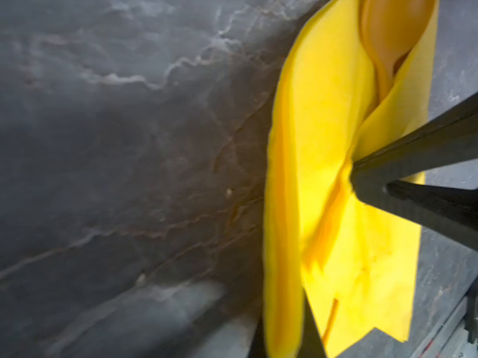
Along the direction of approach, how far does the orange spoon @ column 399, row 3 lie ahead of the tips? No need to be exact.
8 centimetres ahead.
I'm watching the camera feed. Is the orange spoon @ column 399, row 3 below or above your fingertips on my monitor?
The orange spoon @ column 399, row 3 appears above the fingertips in the picture.
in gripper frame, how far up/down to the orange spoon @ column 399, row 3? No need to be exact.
Go 9 centimetres up.
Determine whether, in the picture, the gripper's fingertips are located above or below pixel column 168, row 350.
In the picture, the gripper's fingertips are above pixel column 168, row 350.
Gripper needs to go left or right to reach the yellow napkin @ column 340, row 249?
From what I can see, right.
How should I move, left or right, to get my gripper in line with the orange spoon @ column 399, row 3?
Right for the orange spoon @ column 399, row 3.
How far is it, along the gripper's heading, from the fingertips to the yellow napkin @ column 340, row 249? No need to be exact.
That'd be 3 centimetres.
